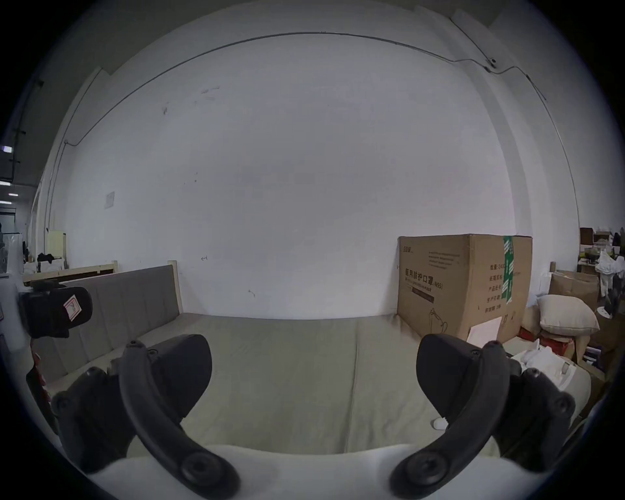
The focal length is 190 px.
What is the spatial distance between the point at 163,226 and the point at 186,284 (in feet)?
1.607

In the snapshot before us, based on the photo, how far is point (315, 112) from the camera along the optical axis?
3.481 feet

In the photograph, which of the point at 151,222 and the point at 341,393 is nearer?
the point at 341,393

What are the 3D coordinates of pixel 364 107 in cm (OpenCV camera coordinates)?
(38.0, -103.9, 104.6)

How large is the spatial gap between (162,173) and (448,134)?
7.610ft

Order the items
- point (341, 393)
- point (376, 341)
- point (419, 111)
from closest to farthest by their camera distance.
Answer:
point (341, 393), point (376, 341), point (419, 111)

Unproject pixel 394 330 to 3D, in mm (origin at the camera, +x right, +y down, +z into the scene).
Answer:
(433, 424, 858)

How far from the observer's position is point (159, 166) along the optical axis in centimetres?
109.1

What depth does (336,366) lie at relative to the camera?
60.5 centimetres

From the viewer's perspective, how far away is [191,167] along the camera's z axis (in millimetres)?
1089

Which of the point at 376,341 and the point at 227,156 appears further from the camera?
the point at 227,156

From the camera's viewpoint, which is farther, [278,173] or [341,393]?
[278,173]

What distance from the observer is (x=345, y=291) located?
3.608 ft

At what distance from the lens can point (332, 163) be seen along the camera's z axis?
1074 millimetres

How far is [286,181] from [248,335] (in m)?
0.916

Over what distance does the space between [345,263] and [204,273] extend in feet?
3.065

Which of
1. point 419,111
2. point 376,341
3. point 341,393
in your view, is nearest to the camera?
point 341,393

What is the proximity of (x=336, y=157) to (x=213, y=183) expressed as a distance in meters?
0.834

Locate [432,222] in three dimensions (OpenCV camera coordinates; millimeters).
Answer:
(792, -187, 1051)

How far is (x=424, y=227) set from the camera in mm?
1057

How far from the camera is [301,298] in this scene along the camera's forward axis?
1104 millimetres

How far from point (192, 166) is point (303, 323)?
52.68 inches

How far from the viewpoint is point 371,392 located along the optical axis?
44.6 cm
